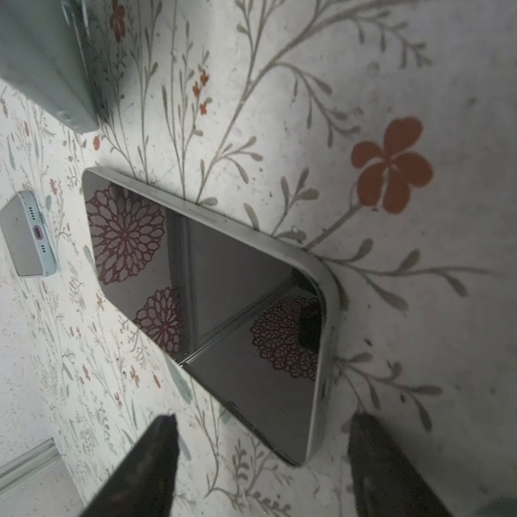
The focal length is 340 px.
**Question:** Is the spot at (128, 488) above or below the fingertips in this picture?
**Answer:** below

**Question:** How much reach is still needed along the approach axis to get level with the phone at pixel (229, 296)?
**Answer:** approx. 1.5 inches

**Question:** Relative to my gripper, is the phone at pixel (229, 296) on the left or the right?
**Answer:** left

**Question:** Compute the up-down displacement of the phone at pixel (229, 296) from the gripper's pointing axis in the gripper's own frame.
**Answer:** up 0.6 inches

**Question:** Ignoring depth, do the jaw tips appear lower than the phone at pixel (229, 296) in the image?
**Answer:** yes

